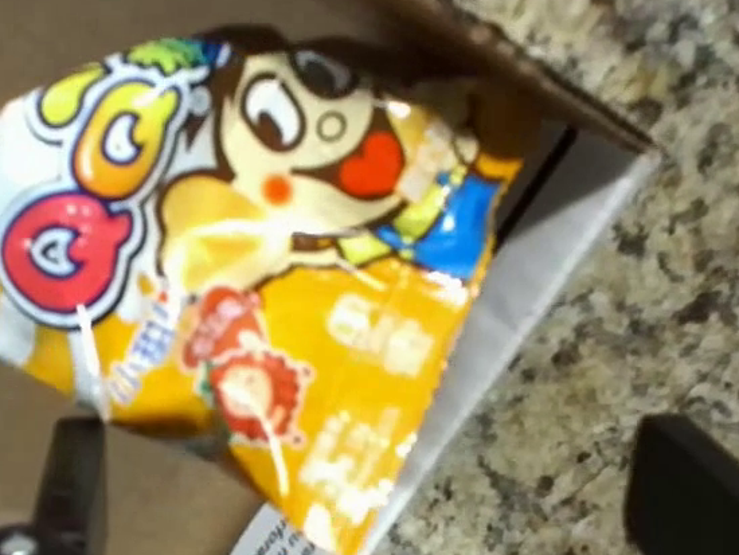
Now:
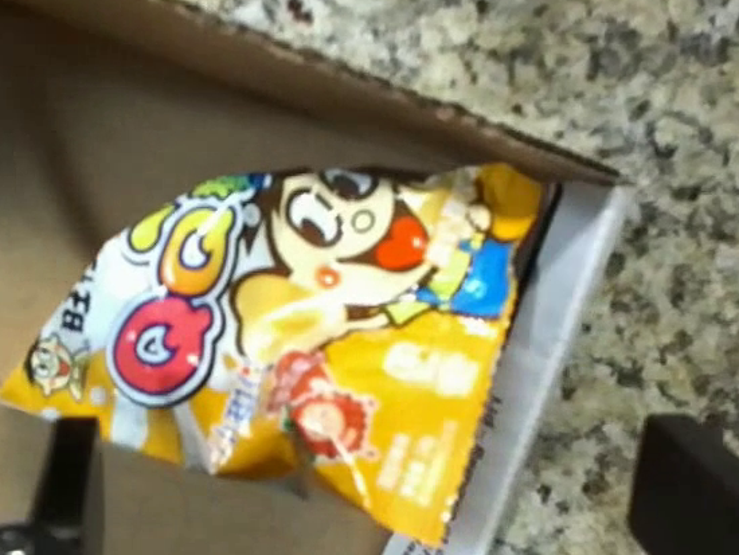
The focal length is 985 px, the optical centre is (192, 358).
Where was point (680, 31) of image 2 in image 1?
out of view
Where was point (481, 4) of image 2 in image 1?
out of view
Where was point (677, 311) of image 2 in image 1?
[701, 176]
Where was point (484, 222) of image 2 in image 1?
moved
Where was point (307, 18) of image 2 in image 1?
out of view
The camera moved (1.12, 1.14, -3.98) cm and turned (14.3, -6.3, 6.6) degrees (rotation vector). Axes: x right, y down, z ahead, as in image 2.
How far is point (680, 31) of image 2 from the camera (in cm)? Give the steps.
In image 1: out of view, so can't triangulate
Depth: about 23.3 cm
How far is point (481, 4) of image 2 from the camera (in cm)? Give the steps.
In image 1: out of view, so can't triangulate
Depth: about 22.5 cm
